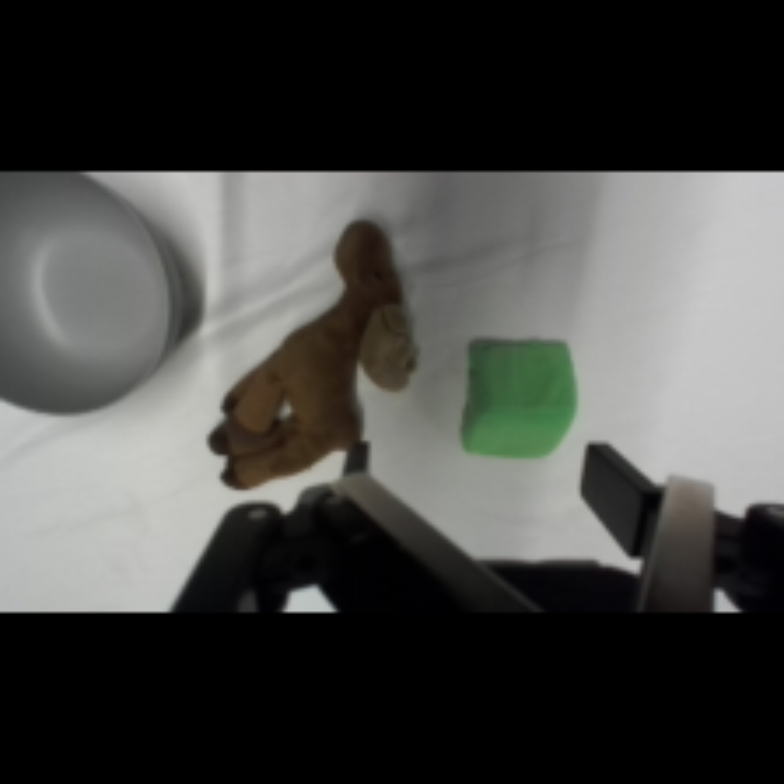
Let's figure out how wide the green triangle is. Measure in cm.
8.0 cm
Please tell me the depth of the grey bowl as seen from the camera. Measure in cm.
34.0 cm
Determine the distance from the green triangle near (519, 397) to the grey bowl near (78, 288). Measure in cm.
35.9 cm
